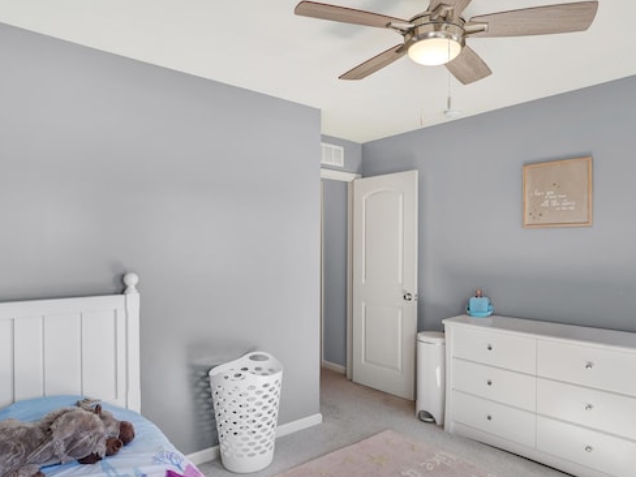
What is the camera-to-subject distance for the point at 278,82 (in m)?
2.92

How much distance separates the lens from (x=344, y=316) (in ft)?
15.4

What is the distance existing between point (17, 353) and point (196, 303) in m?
0.96

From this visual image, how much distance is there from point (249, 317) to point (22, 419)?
142cm

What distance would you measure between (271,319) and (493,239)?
74.4 inches

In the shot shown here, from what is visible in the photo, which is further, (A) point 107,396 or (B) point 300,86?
(B) point 300,86

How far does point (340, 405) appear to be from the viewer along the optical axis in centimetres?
378

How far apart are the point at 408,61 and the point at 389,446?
8.27 ft

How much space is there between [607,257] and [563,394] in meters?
0.96

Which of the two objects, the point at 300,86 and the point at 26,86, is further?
the point at 300,86

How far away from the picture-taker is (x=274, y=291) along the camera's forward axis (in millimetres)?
3191

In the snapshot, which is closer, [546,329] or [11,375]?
[11,375]

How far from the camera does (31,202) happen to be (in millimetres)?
2262

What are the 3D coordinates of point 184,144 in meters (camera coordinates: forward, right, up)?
(2.77, -0.84, 0.60)

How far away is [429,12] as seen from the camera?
163 cm

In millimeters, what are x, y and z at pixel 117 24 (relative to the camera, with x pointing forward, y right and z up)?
(2195, -986, 1059)

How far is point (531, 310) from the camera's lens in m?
3.21

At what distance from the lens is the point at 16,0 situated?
201 cm

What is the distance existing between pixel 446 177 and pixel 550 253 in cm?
110

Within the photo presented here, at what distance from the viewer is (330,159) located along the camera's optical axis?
4.23 metres

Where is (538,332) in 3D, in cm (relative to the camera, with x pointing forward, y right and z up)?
(276, 145, -62)
